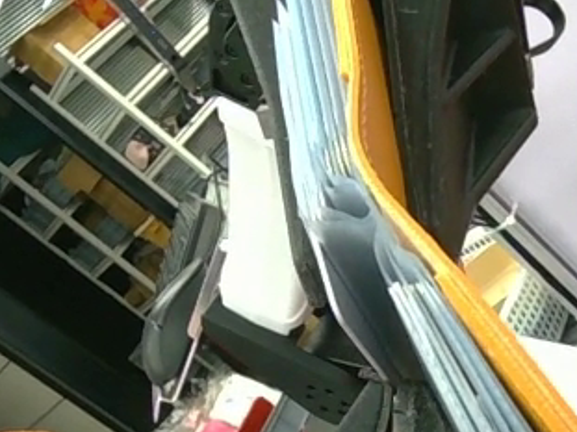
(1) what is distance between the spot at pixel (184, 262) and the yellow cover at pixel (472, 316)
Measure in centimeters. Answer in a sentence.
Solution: The segment joining the spot at pixel (184, 262) and the yellow cover at pixel (472, 316) has a length of 61.6 centimeters.
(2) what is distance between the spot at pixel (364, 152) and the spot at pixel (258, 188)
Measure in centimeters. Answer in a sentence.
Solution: The segment joining the spot at pixel (364, 152) and the spot at pixel (258, 188) has a length of 27.6 centimeters.
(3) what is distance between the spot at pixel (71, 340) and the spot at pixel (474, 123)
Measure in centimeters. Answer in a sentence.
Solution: The segment joining the spot at pixel (71, 340) and the spot at pixel (474, 123) has a length of 434.5 centimeters.
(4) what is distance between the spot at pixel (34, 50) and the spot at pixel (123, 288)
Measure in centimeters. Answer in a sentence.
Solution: The segment joining the spot at pixel (34, 50) and the spot at pixel (123, 288) has a length of 131.6 centimeters.
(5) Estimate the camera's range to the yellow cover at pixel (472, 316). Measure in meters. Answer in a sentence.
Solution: The range from the camera to the yellow cover at pixel (472, 316) is 0.101 meters.
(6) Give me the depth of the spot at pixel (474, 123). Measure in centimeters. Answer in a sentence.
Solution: From where the picture was taken, the spot at pixel (474, 123) is about 19.1 centimeters away.
